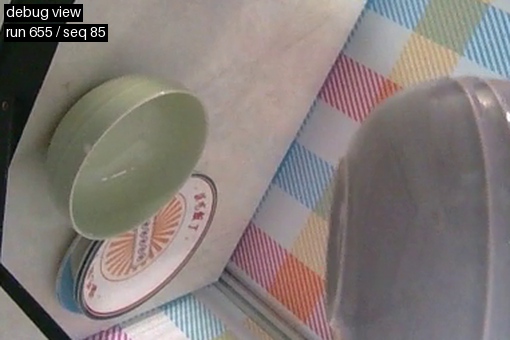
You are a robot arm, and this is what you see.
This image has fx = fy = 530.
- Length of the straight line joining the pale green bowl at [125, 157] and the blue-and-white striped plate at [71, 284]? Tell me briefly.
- Roughly 6.4 inches in a straight line.
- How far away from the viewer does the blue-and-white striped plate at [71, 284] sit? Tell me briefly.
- Approximately 21.9 inches.
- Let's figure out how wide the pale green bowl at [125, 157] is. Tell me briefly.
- About 5.6 inches, judging by the image.
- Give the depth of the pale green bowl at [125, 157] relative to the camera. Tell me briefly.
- Close to 20.2 inches.
